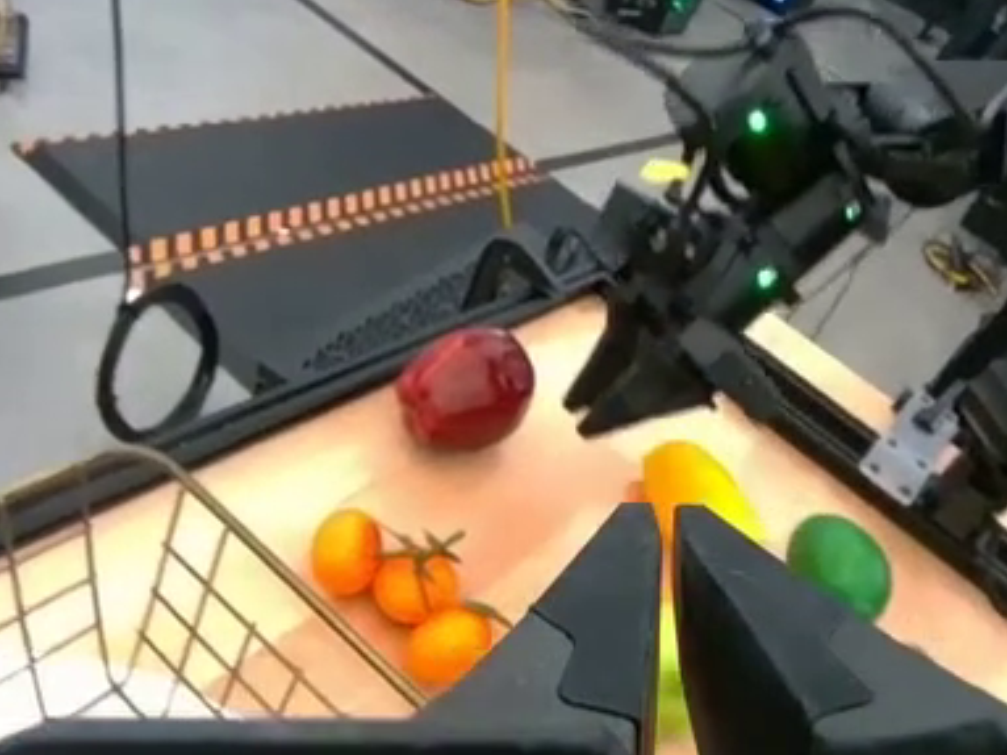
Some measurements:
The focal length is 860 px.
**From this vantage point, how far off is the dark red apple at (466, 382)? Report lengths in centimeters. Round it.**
Roughly 53 cm from the viewpoint.

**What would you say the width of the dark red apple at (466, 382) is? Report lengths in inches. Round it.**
3 in wide.

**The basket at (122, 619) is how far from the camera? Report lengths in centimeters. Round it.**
It's roughly 40 cm from the lens.

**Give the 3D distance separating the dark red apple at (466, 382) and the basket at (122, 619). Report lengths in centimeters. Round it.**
roughly 23 cm

